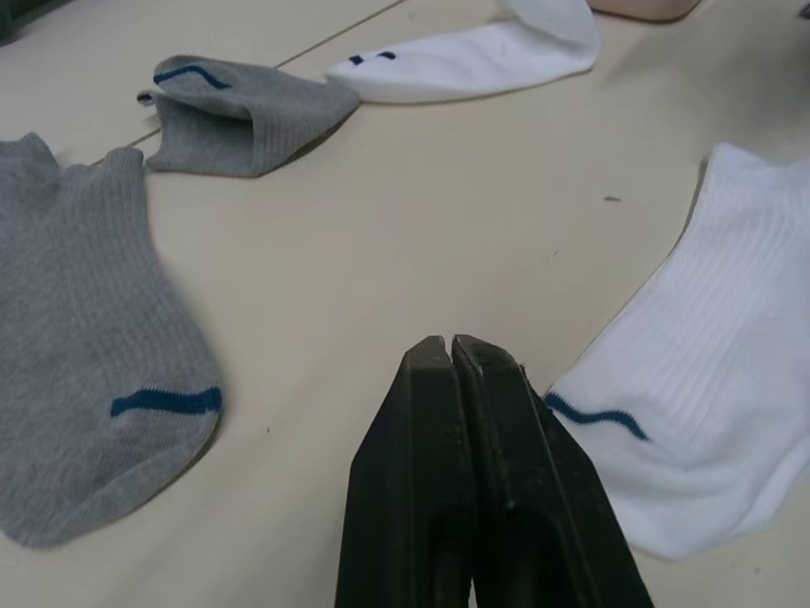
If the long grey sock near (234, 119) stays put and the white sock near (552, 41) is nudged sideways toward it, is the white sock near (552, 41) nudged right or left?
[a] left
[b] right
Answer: a
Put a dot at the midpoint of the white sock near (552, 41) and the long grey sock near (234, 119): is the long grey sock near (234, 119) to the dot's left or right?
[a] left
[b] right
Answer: a
